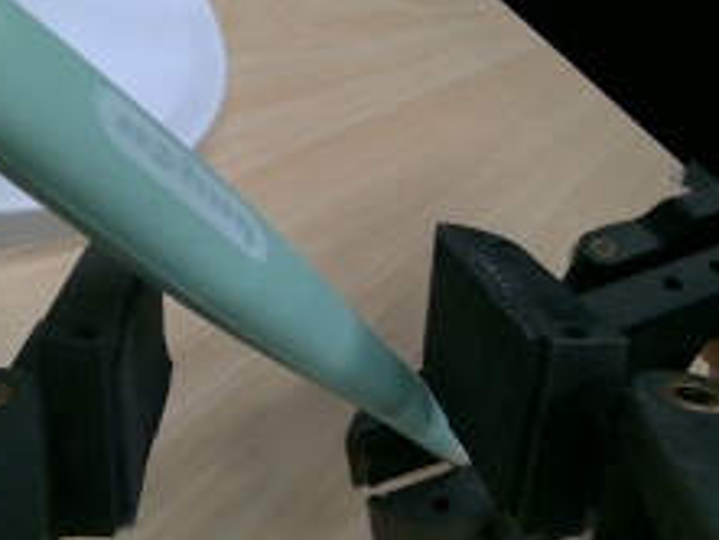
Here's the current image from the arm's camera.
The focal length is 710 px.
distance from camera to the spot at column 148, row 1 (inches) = 9.6
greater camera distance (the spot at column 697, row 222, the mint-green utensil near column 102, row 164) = spot at column 697, row 222
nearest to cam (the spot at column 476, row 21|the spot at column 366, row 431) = spot at column 366, row 431
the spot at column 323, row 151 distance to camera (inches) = 10.6
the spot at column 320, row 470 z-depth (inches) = 7.0
